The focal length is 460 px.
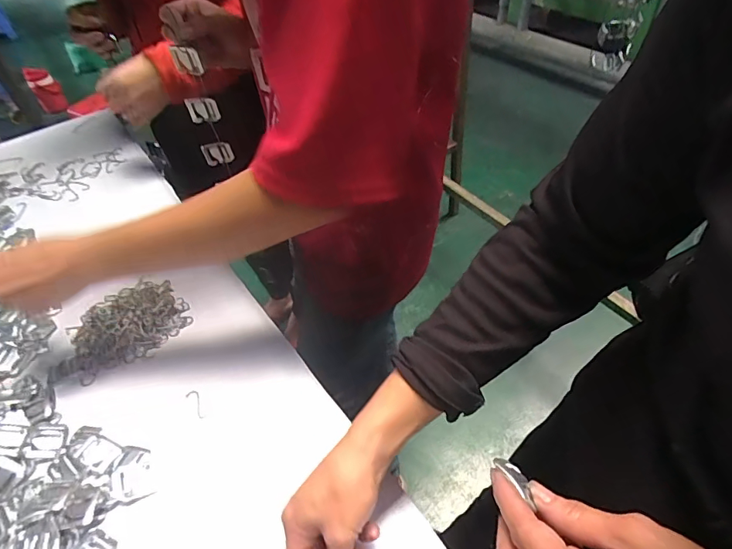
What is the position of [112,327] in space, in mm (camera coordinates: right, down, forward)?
(-280, 59, 529)

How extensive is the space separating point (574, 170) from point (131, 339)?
19.12 inches

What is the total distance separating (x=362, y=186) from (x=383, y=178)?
2.3 cm

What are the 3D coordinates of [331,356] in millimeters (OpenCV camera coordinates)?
(-52, 126, 708)

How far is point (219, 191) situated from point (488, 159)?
1858mm

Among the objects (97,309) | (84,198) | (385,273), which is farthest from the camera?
(84,198)

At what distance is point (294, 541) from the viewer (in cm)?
33.8

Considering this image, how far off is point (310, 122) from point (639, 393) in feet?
1.01

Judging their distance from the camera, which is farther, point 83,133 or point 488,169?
point 488,169

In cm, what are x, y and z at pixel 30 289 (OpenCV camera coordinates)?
(-29.3, 1.3, 42.2)

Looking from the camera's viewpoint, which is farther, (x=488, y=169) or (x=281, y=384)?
(x=488, y=169)

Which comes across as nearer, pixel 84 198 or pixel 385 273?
pixel 385 273

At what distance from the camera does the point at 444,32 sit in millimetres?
453

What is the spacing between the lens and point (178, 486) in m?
0.43

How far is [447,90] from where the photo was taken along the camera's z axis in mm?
522

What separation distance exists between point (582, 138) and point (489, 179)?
1.80 meters

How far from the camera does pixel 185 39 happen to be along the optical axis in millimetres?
506

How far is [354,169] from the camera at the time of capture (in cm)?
37.5

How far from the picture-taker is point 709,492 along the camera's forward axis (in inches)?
9.94

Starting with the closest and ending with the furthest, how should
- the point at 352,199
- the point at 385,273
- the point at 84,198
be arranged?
the point at 352,199
the point at 385,273
the point at 84,198

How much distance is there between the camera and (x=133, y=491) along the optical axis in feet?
1.39

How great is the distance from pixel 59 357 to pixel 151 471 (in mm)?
199

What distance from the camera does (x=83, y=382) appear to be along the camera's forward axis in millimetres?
510
